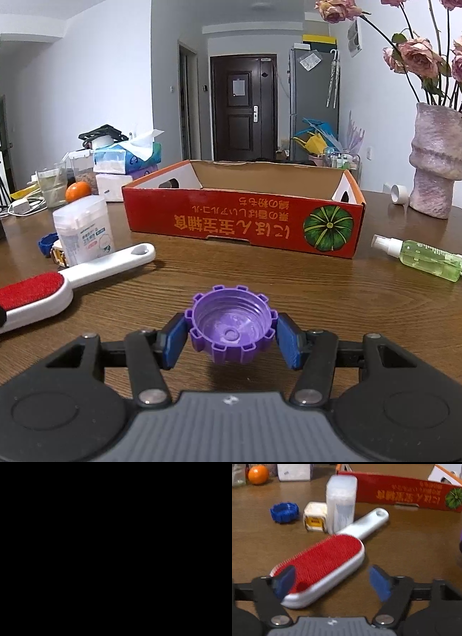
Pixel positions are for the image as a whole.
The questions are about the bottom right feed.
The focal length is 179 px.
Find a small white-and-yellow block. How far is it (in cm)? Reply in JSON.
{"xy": [314, 517], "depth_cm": 29.0}
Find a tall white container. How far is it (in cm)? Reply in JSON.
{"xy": [341, 502], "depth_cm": 25.2}
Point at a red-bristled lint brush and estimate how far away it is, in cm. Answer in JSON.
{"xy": [319, 565], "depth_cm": 19.7}
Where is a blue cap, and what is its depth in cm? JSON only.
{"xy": [284, 512], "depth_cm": 33.3}
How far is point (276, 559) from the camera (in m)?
0.241
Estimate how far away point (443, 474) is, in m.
0.470
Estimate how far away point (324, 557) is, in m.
0.209
